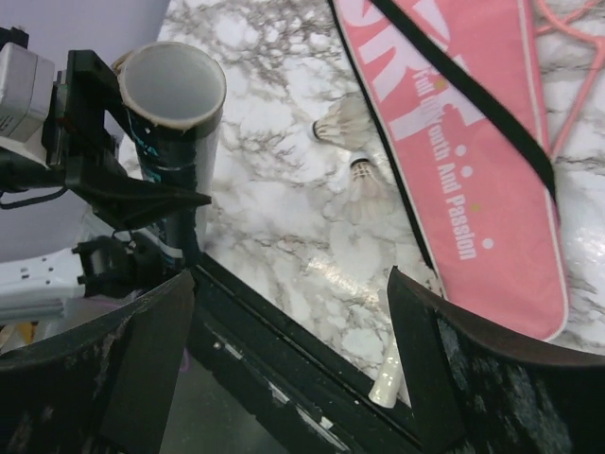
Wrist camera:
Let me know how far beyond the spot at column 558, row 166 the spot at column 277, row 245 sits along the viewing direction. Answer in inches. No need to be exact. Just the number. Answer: 7
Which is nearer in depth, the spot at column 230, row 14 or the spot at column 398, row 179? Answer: spot at column 398, row 179
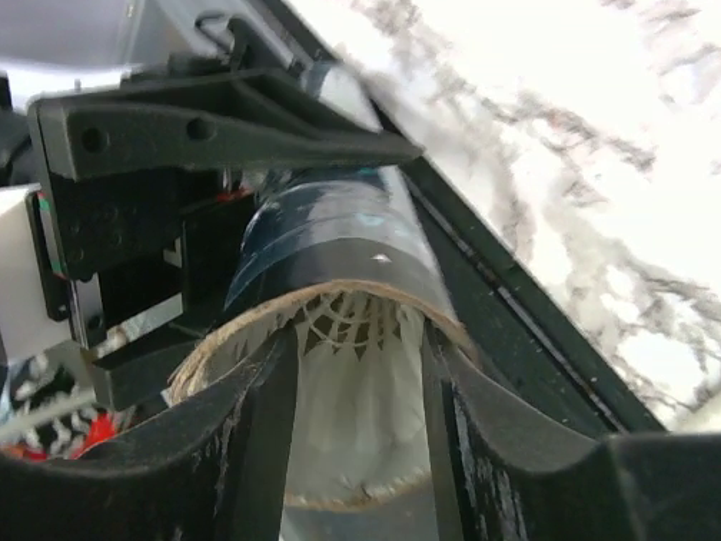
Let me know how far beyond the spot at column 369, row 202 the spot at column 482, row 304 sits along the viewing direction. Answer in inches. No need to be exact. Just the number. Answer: 11
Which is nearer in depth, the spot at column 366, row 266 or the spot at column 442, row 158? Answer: spot at column 366, row 266
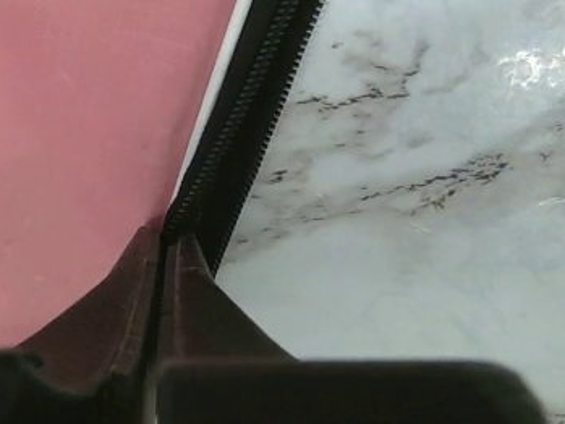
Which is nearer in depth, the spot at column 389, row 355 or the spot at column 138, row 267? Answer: spot at column 138, row 267
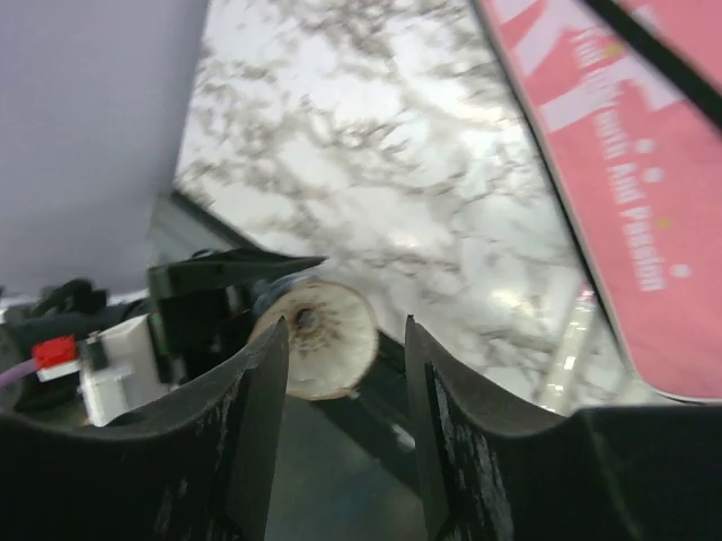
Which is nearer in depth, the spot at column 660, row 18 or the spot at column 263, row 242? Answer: spot at column 660, row 18
